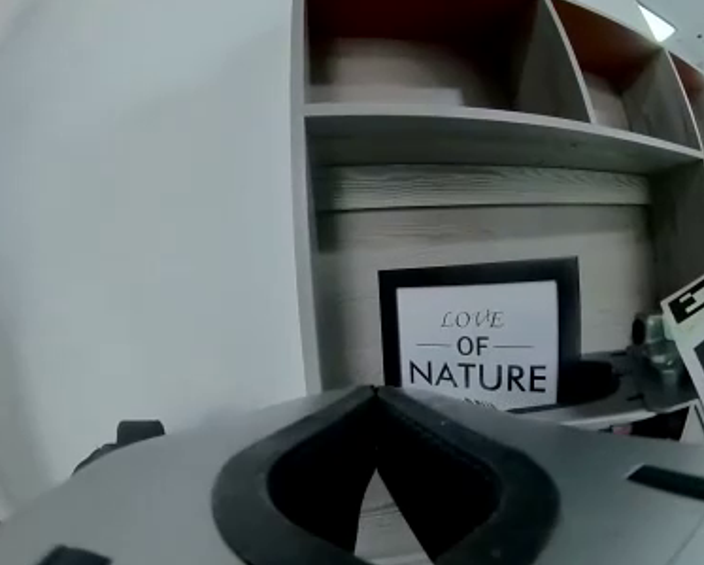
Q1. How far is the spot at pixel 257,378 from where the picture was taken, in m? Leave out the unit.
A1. 0.368

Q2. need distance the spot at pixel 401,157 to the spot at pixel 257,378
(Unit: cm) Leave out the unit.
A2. 33.5

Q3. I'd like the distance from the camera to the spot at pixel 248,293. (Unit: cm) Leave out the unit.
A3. 36.3

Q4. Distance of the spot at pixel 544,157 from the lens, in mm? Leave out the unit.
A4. 306

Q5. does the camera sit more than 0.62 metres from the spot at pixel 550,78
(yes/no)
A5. no

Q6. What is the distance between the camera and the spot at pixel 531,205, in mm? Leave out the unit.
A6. 360

